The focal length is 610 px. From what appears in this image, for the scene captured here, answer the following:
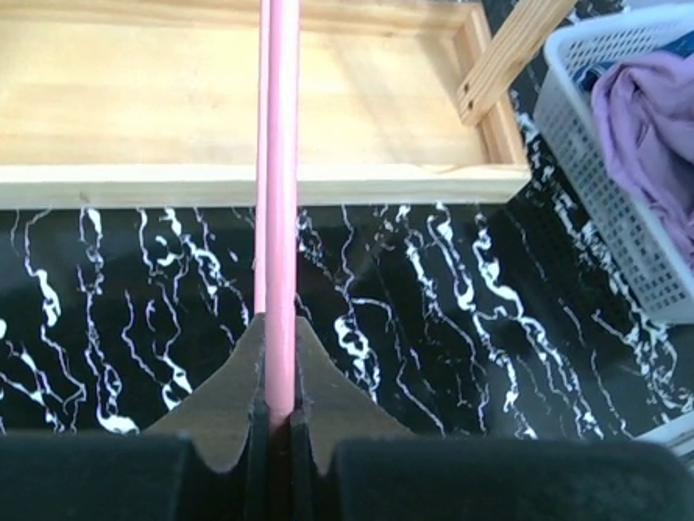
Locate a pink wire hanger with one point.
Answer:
(279, 178)

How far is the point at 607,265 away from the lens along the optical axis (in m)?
0.680

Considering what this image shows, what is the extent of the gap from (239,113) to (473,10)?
0.303 meters

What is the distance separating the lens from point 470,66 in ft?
2.342

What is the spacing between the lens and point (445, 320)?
1.979 ft

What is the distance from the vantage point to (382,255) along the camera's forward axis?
613mm

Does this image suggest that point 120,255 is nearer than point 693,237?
Yes

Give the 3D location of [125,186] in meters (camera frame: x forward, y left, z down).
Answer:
(0.525, 0.198, -0.066)

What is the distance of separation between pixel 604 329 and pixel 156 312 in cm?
44.9

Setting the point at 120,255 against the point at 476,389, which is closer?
the point at 120,255

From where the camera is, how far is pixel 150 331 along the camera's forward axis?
52.3 centimetres

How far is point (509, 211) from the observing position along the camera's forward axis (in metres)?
0.674

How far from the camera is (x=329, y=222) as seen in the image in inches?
24.06

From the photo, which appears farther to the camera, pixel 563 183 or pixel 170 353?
pixel 563 183

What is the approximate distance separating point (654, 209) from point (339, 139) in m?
0.310

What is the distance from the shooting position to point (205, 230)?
1.876 ft

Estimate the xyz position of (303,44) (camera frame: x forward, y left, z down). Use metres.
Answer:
(0.681, 0.050, -0.245)

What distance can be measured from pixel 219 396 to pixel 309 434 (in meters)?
0.020
